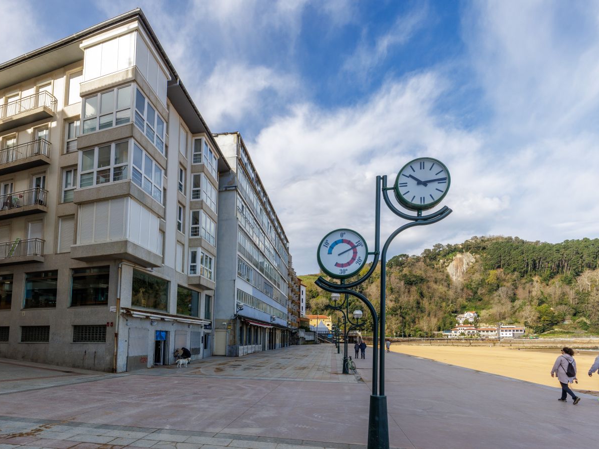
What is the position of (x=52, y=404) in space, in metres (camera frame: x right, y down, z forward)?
(-5.76, 4.20, 10.29)

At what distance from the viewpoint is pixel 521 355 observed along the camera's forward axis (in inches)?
2112

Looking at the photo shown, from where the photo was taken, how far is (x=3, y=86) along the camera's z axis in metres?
26.7

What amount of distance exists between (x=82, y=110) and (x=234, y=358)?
21.3m

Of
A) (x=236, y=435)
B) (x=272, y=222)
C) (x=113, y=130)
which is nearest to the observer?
(x=236, y=435)

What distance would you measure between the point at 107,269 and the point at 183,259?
917 centimetres

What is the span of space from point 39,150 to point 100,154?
5233mm

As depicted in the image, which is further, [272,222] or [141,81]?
[272,222]

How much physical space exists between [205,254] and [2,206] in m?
12.8

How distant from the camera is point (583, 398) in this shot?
13724 mm

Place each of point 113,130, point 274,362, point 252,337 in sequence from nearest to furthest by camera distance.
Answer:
point 113,130 → point 274,362 → point 252,337

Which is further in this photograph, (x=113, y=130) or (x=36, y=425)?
(x=113, y=130)

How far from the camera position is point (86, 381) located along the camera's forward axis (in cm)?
1584

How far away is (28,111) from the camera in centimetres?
2413

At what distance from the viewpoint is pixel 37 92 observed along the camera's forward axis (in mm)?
25587

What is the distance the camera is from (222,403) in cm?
1110

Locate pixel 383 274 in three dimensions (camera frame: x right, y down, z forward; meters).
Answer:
(1.25, 0.75, 6.54)

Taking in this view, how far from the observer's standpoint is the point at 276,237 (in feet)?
228

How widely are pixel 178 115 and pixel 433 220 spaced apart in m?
26.7

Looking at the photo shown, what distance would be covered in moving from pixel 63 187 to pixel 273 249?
1642 inches

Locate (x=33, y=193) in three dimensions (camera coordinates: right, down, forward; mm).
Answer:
(-14489, -1673, 24036)

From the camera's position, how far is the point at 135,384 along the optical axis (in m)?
15.3
